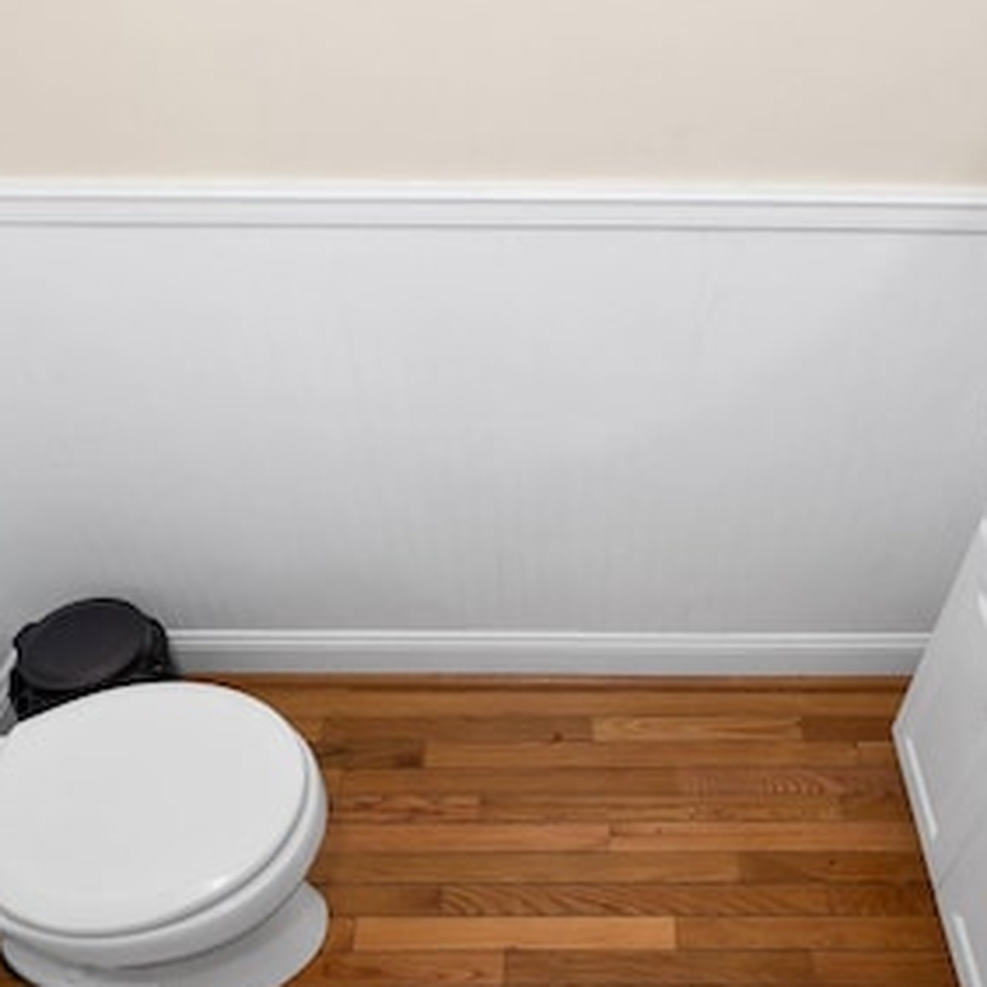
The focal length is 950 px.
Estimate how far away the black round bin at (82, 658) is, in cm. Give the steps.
Endpoints: (8, 682), (169, 637)
Physical size ≈ 28.0 cm
Size in pixels = √((169 − 8)² + (682 − 637)²) = 167 px
Distance = focal length × physical size ÷ size in pixels = 950 × 28.0 ÷ 167 = 159.3 cm
